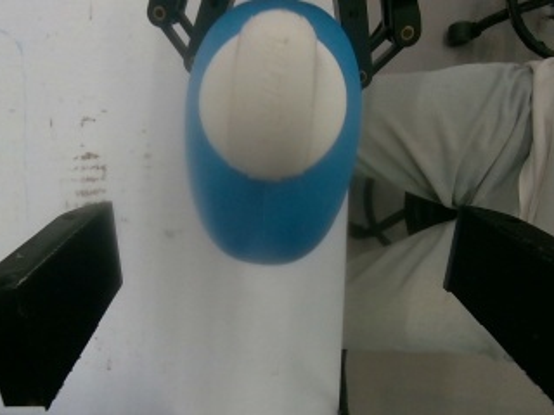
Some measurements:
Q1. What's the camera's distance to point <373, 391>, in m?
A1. Measured from the camera, point <373, 391> is 1.016 metres away.

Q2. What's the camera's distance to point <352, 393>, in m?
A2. Measured from the camera, point <352, 393> is 1.013 metres away.

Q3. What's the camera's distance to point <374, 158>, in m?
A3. Measured from the camera, point <374, 158> is 0.500 metres away.

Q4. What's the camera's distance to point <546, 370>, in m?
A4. Measured from the camera, point <546, 370> is 0.075 metres away.

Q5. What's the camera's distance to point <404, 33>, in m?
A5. Measured from the camera, point <404, 33> is 0.149 metres away.

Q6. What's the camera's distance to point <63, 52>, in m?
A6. Measured from the camera, point <63, 52> is 0.325 metres away.

